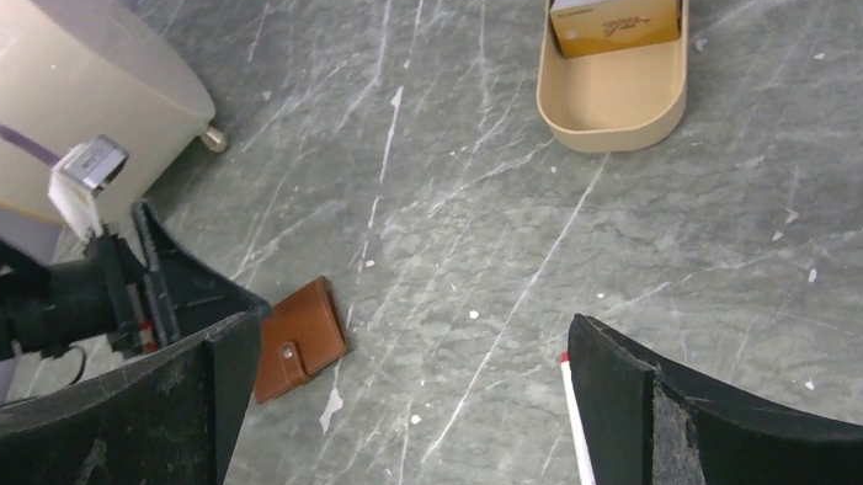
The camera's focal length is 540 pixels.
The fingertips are 26.1 centimeters off the counter.
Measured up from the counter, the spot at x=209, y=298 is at 12.6 centimeters.
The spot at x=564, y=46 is 2.1 centimeters above the counter.
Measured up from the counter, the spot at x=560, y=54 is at 1.7 centimeters.
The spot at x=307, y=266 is 0.0 centimeters above the counter.
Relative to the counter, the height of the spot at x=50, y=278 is 19.8 centimeters.
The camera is 39.2 centimeters above the counter.
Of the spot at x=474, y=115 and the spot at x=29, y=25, the spot at x=474, y=115 is lower.
